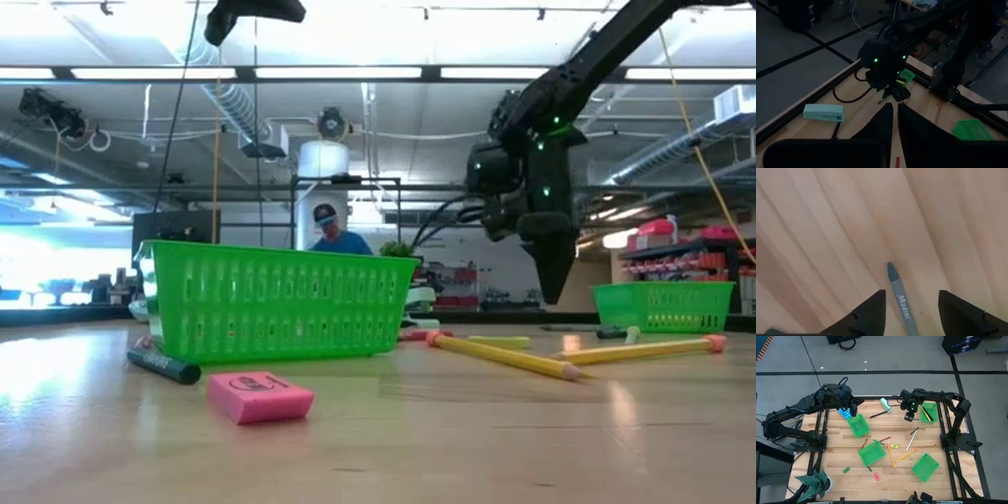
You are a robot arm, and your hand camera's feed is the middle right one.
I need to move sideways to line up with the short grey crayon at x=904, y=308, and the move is 5 mm to the left.
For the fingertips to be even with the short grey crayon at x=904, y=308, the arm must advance 29 mm.
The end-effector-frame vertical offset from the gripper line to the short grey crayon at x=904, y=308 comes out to 28 mm down.
